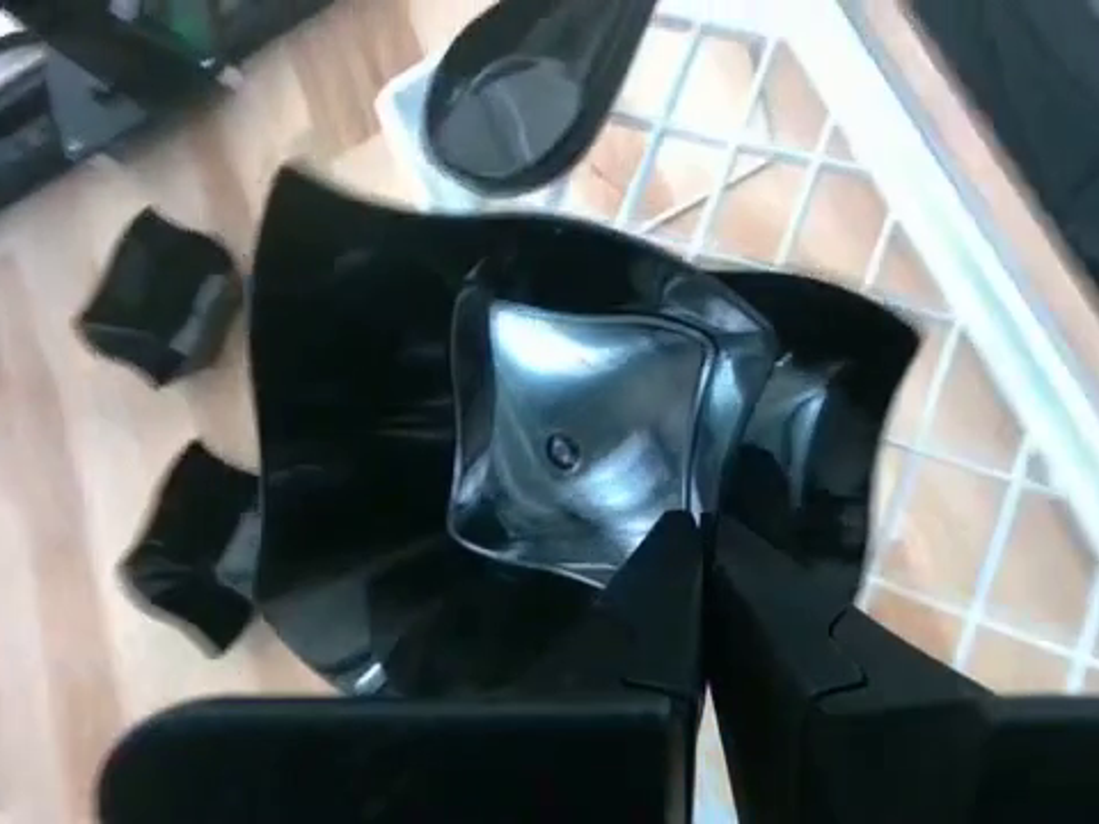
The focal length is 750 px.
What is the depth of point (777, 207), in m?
0.380
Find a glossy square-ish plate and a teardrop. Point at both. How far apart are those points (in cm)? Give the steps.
Glossy square-ish plate: at (584, 447), depth ≈ 12.9 cm
Teardrop: at (525, 81), depth ≈ 22.1 cm
Gap across the image ≈ 10.8 cm
Depth gap = 22.1 - 12.9 = 9.2 cm
Distance = sqrt(gap across the image^2 + depth gap^2) = sqrt(10.8^2 + 9.2^2) = 14.2 cm
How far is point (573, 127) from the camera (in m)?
0.219
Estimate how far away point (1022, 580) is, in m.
0.315
